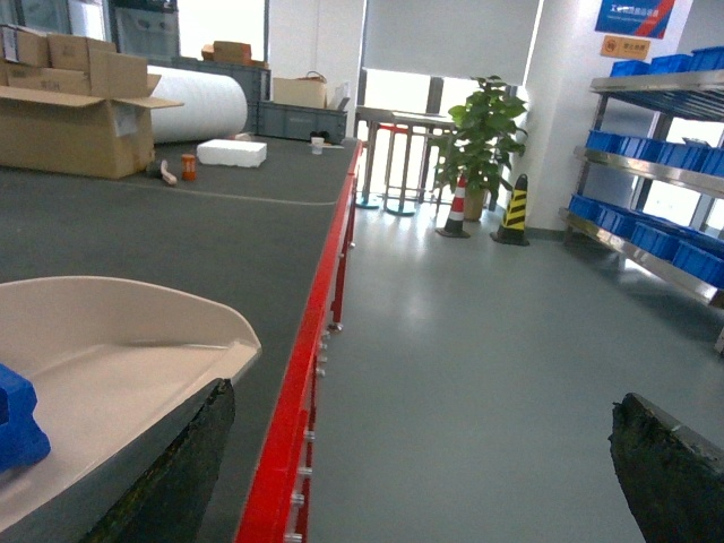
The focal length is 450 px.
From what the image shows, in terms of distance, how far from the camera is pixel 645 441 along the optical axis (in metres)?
0.084

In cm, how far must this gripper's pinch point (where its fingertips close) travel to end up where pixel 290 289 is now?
78.4

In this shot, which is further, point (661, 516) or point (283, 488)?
point (283, 488)

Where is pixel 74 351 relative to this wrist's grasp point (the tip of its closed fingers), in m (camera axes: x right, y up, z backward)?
(-0.231, -0.031, -0.234)

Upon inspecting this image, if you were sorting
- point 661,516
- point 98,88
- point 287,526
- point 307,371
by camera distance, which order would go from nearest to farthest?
point 661,516, point 287,526, point 307,371, point 98,88

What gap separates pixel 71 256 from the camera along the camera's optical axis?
0.891 metres

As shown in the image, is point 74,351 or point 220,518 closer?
point 74,351

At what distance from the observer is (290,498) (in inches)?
14.70

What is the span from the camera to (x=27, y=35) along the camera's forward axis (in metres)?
1.337

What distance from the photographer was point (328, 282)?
0.901m

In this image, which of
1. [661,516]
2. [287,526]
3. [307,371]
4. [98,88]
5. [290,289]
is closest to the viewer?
[661,516]

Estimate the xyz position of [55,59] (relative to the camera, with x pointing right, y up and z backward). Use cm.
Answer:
(-98.1, 68.7, -139.6)

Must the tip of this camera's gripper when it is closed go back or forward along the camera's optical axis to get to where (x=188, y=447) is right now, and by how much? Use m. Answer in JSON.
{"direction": "back", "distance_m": 0.022}

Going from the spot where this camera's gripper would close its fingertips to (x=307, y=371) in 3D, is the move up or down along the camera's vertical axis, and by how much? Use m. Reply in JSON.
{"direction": "down", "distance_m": 0.074}

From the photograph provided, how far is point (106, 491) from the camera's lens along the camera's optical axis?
2.60 inches

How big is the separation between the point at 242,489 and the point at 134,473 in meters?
0.393

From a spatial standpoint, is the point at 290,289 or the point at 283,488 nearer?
the point at 283,488

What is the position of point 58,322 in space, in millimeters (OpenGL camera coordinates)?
(-231, -32, -330)

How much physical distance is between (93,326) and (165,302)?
0.185 feet

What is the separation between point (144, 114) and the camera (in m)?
1.586

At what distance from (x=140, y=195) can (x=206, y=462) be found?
1.451 m

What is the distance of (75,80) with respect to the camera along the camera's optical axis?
4.519ft

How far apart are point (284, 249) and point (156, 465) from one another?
1.000 meters

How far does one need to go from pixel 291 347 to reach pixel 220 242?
475 millimetres

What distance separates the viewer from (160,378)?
0.320 metres

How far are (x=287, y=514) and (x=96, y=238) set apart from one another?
871mm

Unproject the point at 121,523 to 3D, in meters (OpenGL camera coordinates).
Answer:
(-0.035, -0.035, -0.064)
